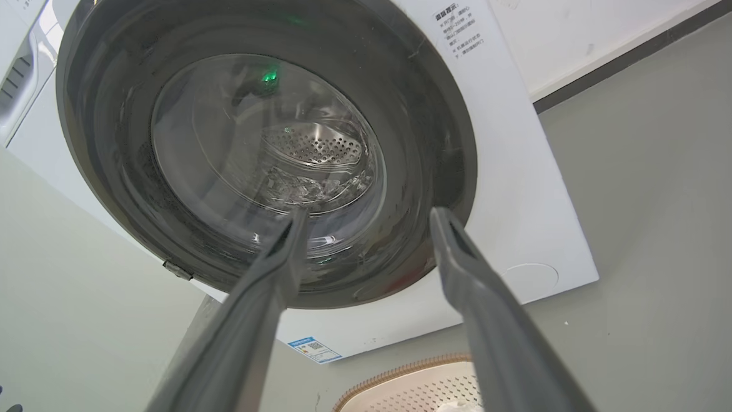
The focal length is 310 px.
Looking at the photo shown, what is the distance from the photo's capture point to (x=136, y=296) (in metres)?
1.195

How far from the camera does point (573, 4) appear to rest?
2.500 feet

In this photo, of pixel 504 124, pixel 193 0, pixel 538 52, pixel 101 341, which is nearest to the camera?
pixel 193 0

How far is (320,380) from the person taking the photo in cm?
77.0

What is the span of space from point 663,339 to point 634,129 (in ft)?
1.622

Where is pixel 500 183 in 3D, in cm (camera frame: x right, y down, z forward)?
(17.4, -2.9, 39.9)

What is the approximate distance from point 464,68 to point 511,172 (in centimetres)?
14.9

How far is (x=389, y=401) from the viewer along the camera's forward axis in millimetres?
509

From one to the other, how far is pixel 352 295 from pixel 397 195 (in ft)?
0.640

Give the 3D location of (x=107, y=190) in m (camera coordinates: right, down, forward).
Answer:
(-0.352, -0.020, 0.410)

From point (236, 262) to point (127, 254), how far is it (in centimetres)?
99.1

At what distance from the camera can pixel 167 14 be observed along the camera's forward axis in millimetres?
276

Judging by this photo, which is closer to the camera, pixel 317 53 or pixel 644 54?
pixel 317 53

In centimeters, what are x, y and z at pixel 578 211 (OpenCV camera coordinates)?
(44.8, 1.2, 64.6)

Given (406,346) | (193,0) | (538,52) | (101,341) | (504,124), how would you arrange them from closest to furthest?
(193,0), (504,124), (406,346), (538,52), (101,341)

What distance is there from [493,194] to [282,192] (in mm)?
311

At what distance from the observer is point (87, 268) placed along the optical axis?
3.581ft

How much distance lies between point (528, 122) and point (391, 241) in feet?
0.735

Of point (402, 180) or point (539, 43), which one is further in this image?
point (539, 43)

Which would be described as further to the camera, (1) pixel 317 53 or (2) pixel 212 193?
(2) pixel 212 193

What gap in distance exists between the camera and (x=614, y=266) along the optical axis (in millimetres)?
535

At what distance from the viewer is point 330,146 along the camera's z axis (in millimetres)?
431

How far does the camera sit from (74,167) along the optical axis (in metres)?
0.428
